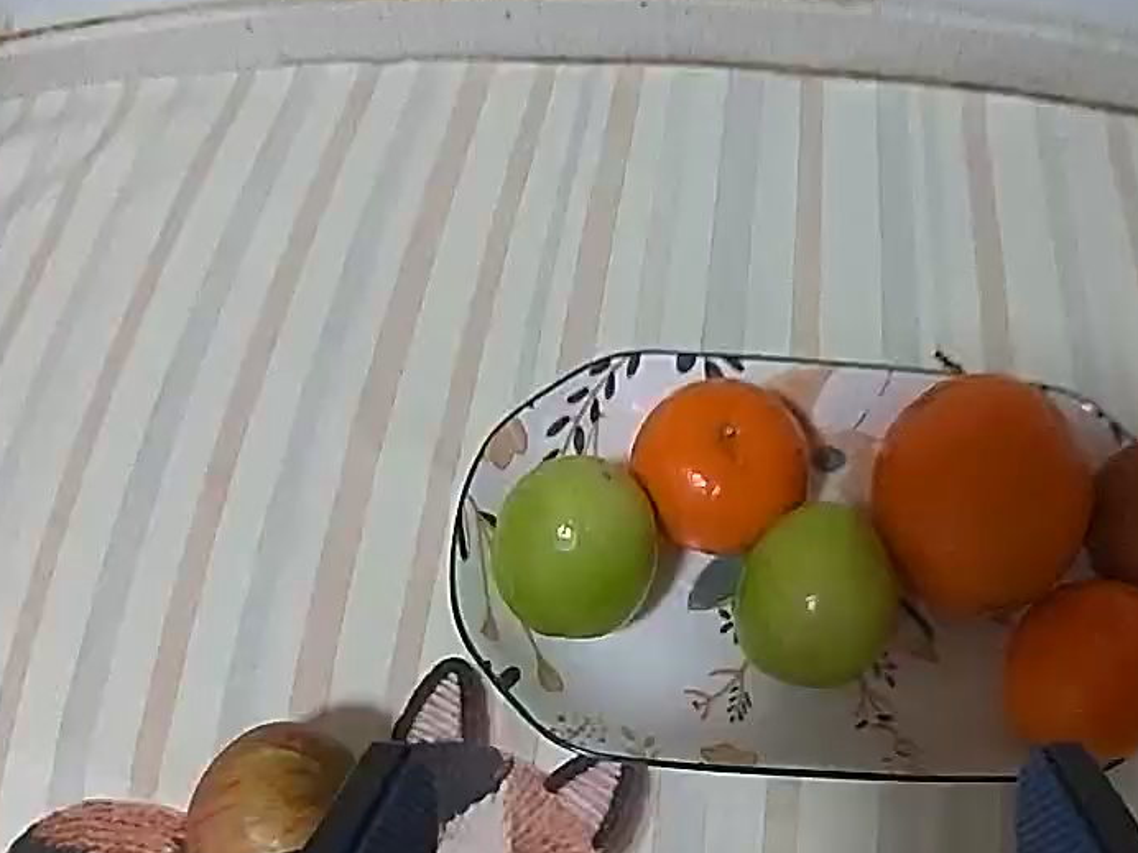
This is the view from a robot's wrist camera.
The green apple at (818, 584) narrower than 13 cm? Reply YES or NO. Answer: YES.
Give the horizontal direction the green apple has to move in to be centred in the image. Answer: left
